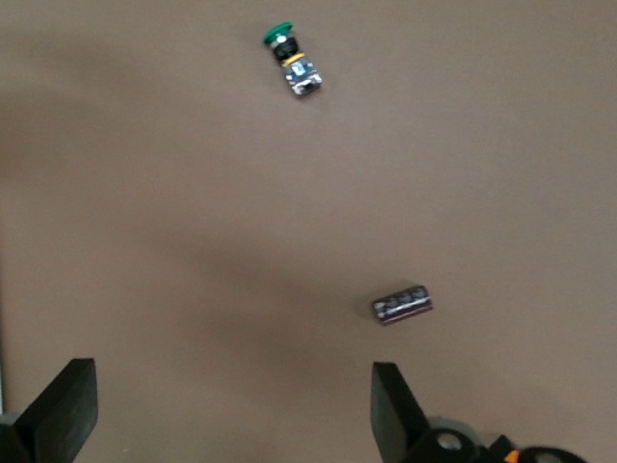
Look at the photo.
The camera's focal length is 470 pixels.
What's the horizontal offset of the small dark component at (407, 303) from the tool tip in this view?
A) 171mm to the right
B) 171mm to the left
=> A)
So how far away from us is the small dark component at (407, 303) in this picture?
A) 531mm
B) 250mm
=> A)
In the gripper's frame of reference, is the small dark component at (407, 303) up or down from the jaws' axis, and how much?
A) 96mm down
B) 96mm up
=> A)
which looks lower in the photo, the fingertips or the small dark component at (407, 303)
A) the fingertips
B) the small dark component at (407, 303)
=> A)
